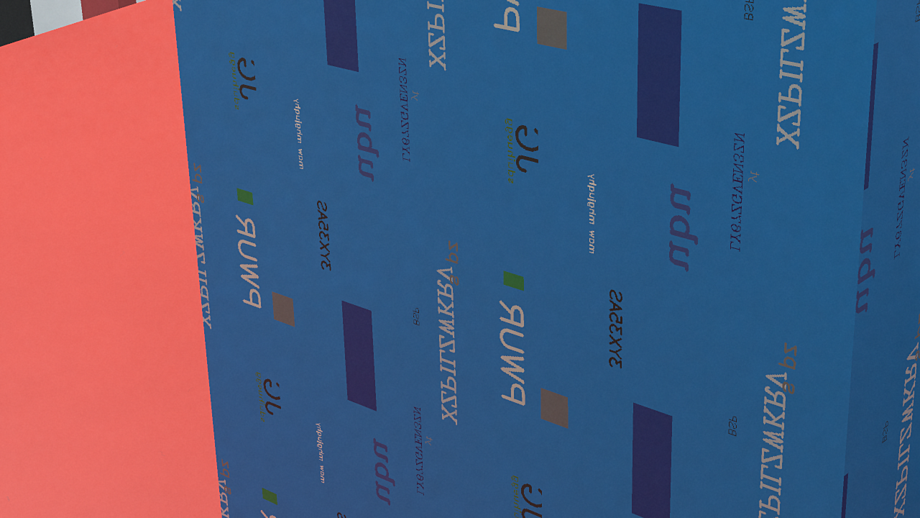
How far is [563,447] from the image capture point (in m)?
0.328

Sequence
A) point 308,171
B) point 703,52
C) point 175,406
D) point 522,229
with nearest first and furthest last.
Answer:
point 703,52 < point 522,229 < point 308,171 < point 175,406

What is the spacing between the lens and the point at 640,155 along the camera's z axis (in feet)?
0.962

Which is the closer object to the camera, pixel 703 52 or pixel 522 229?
pixel 703 52

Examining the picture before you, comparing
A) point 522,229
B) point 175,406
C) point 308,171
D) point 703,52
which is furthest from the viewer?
point 175,406

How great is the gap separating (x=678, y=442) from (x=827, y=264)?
0.050 metres

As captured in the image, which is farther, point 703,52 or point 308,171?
point 308,171

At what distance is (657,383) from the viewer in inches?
12.09

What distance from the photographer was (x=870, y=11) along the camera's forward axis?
0.839 feet

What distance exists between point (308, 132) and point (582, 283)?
7.1 centimetres

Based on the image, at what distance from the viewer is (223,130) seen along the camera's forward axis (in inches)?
14.42

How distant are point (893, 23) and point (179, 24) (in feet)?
0.539

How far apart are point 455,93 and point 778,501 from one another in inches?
3.72

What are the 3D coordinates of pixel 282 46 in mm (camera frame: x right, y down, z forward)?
(-36, -43, 345)

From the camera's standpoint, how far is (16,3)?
1.766 metres

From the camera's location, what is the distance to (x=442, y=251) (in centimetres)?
33.3

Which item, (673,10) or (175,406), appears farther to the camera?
(175,406)

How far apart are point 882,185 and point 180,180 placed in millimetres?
479

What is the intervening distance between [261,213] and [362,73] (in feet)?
0.162

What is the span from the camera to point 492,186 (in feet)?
1.046

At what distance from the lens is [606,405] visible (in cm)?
31.7

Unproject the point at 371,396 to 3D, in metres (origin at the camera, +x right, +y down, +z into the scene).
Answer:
(-0.019, 0.029, 0.362)

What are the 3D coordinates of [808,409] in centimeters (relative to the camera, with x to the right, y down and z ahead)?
(5.9, 2.5, 28.7)
